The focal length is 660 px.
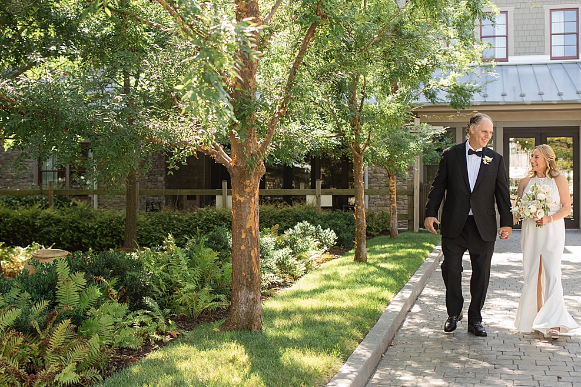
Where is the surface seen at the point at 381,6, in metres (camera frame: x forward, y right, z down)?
(8.16, 1.12, -2.31)

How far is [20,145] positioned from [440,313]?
17.1 feet

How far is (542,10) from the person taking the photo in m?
22.7

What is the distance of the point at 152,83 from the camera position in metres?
7.39

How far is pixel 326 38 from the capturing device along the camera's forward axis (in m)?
6.04

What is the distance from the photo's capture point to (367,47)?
22.1 feet

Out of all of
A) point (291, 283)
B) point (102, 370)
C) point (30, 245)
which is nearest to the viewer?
point (102, 370)

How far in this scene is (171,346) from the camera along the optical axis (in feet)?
19.7

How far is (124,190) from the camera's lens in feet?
25.8

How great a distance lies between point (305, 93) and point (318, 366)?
2.74 metres

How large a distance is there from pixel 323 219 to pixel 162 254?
6882mm

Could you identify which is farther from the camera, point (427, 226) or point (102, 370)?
point (427, 226)

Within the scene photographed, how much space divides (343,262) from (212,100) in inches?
331

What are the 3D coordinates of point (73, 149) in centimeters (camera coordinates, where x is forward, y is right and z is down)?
(627, -207, -42)

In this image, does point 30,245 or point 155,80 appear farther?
point 30,245

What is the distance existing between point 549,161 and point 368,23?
7.90ft

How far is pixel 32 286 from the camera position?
6.60 m

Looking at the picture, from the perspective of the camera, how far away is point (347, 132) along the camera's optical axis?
10.7m

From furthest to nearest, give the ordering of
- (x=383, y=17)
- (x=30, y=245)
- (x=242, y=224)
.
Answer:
(x=30, y=245)
(x=383, y=17)
(x=242, y=224)

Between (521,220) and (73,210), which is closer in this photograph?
(521,220)

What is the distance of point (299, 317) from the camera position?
7.05 meters

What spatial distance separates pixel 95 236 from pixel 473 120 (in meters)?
9.68

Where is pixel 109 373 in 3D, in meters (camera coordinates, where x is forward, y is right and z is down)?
(5.37, -1.47, 1.46)
